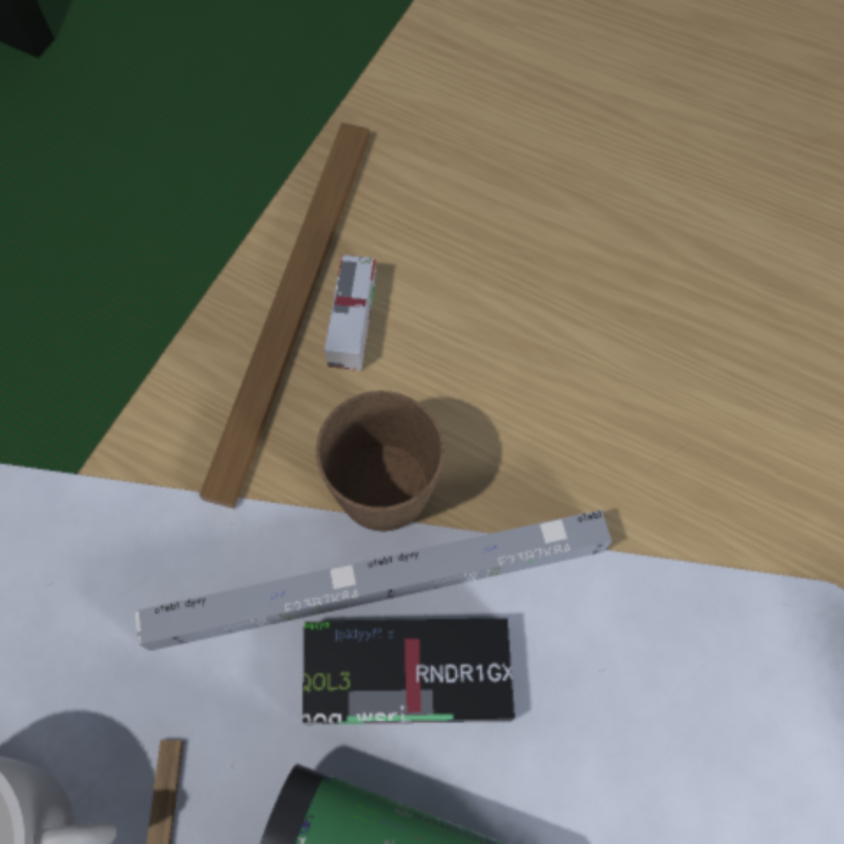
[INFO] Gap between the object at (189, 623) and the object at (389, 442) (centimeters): 1.6
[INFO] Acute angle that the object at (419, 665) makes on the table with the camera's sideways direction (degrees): 2
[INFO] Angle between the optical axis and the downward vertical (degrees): 23
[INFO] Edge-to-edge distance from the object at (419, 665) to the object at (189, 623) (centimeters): 0.6
